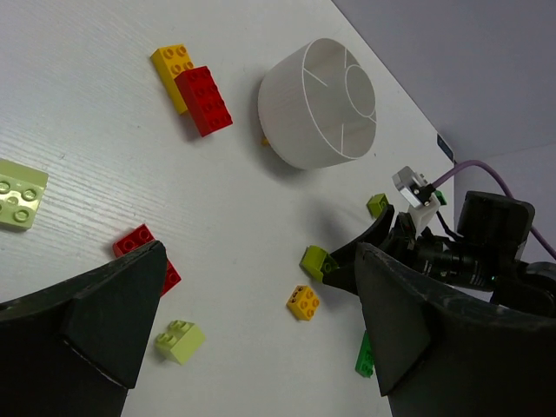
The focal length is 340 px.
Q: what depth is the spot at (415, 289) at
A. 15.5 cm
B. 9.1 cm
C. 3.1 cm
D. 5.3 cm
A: B. 9.1 cm
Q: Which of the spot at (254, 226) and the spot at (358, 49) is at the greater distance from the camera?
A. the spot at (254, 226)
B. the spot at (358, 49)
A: B. the spot at (358, 49)
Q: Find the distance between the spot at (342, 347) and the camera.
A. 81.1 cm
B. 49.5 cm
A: B. 49.5 cm
